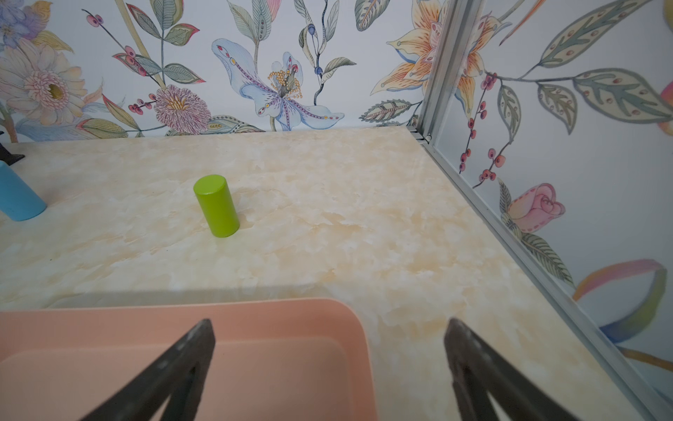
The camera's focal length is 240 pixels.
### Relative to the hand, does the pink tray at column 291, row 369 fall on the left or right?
Left

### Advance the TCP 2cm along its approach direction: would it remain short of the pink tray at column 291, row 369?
Yes

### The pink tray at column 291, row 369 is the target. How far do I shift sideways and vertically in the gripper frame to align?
Left: 2.8cm, down: 8.5cm

